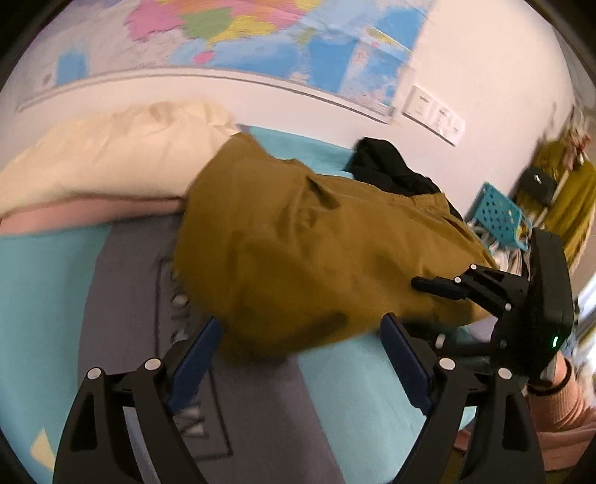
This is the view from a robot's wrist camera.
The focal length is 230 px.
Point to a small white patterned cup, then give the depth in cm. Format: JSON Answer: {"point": null, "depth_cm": null}
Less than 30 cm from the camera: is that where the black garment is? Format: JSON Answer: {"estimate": false}
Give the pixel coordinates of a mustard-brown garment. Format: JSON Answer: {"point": [298, 242]}
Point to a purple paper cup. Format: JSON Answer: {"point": null}
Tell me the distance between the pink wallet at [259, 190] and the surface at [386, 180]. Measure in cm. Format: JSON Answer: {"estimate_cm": null}
